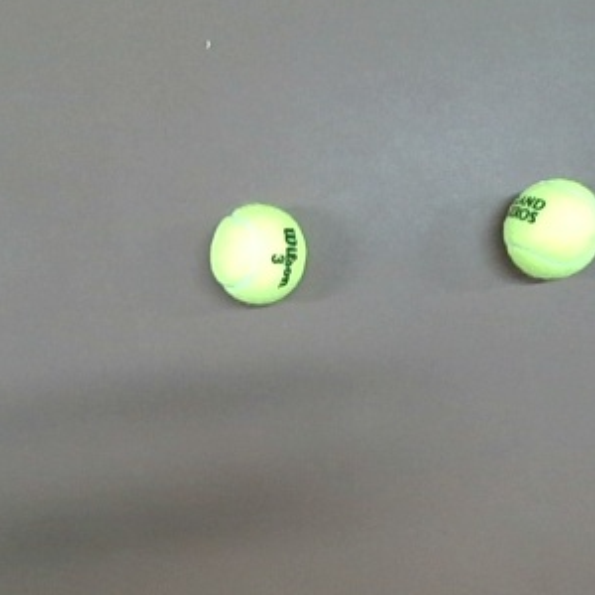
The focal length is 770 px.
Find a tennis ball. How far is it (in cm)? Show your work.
Location: (554, 229)
Endpoints: (554, 179), (554, 278)
Apparent size = 278 − 179 = 99 px
Physical size ≈ 6.6 cm
Distance from the camera = focal length × physical size ÷ apparent size = 770 × 6.6 ÷ 99 = 51.3 cm
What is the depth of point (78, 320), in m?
0.584
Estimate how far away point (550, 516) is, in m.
0.602
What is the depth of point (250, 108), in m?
0.555
